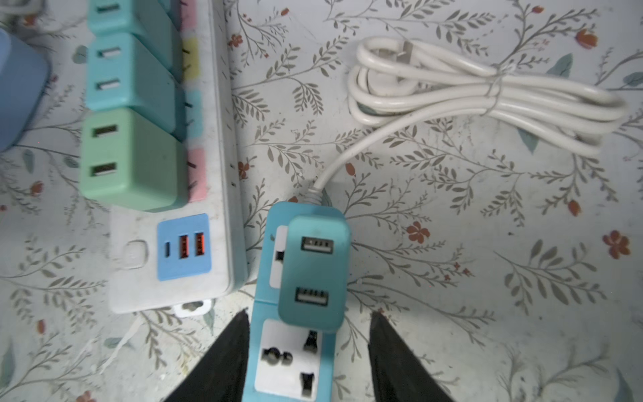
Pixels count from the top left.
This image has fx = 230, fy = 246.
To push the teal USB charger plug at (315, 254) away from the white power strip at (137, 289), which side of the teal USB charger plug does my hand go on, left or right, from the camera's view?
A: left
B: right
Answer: A
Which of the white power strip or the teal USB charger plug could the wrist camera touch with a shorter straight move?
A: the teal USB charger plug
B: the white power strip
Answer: A
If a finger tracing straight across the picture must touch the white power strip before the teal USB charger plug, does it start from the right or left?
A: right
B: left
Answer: B
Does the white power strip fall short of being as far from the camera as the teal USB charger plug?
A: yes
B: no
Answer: B
